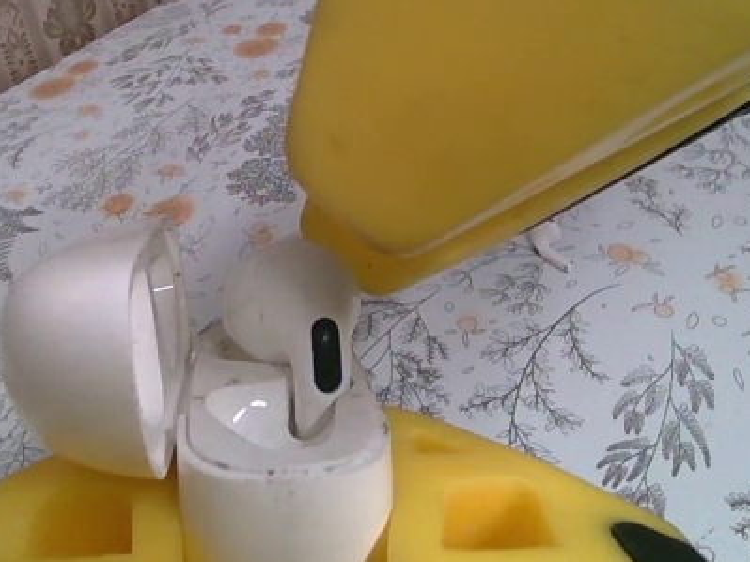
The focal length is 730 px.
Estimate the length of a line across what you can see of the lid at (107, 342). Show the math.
Real span ~ 1.7 cm
Endpoints: (3, 325), (186, 355)
Apparent span = sqrt((186 - 3)**2 + (355 - 325)**2) = 185 px
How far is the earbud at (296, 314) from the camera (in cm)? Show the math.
Real span ~ 1.7 cm
Endpoints: (255, 253), (347, 390)
Apparent span = sqrt((347 - 255)**2 + (390 - 253)**2) = 165 px
Distance = focal length * real span / apparent span = 730 * 1.7 / 165 = 7.5 cm
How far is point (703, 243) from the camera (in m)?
0.369
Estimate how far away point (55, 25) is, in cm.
70.3
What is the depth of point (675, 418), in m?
0.290
